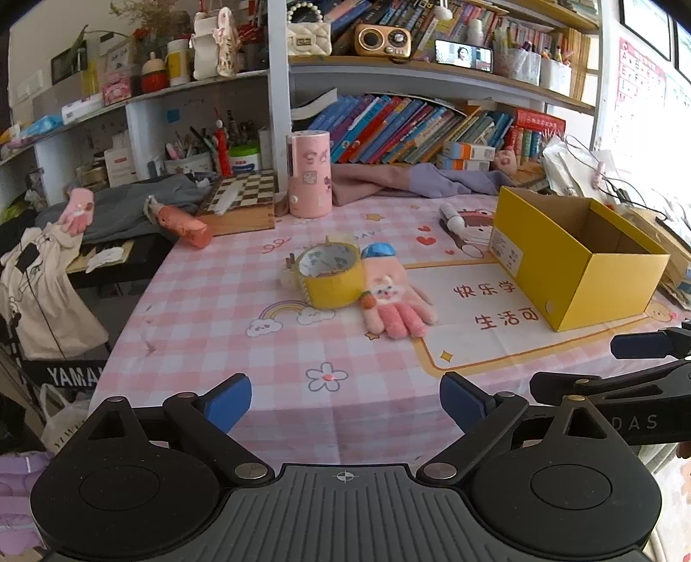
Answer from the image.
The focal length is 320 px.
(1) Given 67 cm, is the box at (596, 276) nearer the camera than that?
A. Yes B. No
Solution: A
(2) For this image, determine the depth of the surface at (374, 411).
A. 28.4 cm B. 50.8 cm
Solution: A
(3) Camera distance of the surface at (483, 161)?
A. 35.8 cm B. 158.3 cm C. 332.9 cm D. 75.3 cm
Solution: D
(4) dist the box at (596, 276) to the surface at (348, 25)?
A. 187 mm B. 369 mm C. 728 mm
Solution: C
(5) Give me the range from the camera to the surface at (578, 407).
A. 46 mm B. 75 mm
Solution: B
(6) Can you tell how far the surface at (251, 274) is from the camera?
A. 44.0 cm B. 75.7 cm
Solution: A
